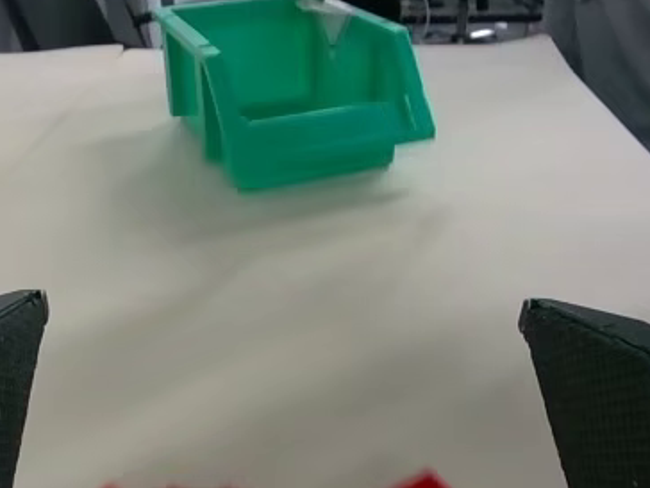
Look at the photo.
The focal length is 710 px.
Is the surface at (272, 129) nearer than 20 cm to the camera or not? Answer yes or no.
No.
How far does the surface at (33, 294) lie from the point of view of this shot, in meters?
0.093 m.
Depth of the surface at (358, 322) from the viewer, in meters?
0.293 m.
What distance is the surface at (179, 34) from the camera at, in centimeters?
43.8 cm.
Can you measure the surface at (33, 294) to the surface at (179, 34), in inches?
14.7 in.
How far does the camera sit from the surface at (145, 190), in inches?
15.8 in.
